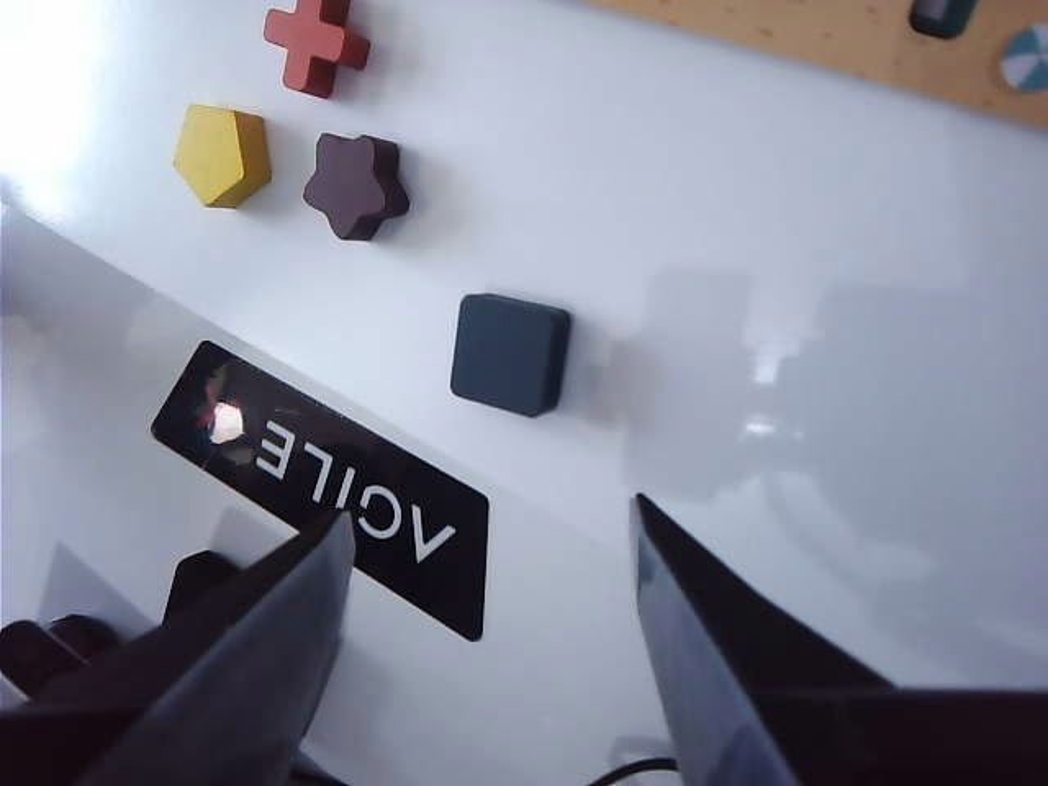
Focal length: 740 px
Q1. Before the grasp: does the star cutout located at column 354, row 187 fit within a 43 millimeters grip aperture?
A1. Yes

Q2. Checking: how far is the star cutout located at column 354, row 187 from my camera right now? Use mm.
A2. 236 millimeters

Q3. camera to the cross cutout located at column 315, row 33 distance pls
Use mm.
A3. 229 millimeters

